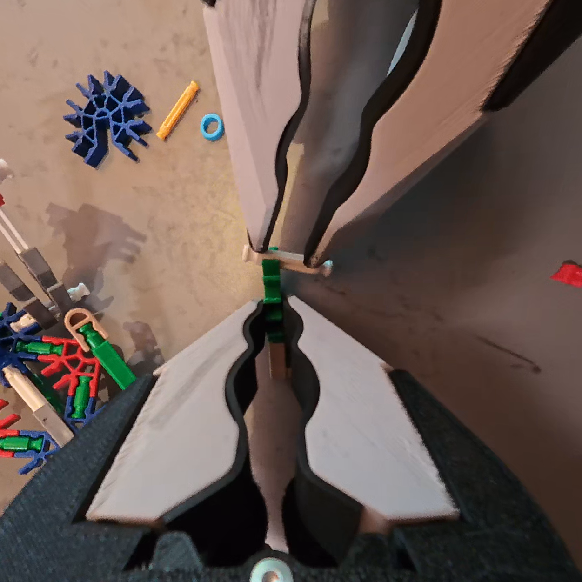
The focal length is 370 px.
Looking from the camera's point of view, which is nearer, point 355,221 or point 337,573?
point 337,573

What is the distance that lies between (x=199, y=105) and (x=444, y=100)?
0.107 m

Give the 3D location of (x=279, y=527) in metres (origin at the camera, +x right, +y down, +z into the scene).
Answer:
(-0.005, 0.102, 0.148)

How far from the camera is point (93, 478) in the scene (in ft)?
0.209

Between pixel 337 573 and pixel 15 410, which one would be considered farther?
pixel 15 410

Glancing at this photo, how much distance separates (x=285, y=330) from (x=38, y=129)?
14.8 cm

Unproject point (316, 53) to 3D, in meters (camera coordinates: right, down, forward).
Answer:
(0.009, -0.088, 0.157)

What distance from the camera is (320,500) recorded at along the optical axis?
2.56 inches

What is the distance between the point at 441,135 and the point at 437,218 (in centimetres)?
5.2

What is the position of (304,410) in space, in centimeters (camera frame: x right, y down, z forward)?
(0.4, 3.4, 10.2)

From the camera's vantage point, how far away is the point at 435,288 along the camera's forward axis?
0.144 metres

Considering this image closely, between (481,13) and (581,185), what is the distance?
84 millimetres

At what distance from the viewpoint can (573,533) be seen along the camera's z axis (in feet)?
0.423

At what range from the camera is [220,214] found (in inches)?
6.32

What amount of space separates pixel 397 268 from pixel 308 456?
0.308ft

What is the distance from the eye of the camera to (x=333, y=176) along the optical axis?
0.153m

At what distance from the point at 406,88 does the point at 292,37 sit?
2.7 centimetres

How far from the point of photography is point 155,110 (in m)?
0.168

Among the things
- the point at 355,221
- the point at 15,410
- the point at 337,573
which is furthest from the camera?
the point at 15,410

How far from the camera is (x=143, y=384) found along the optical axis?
88mm

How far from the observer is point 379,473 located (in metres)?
0.067

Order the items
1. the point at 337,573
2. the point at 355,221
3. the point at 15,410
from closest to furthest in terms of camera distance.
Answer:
the point at 337,573 < the point at 355,221 < the point at 15,410
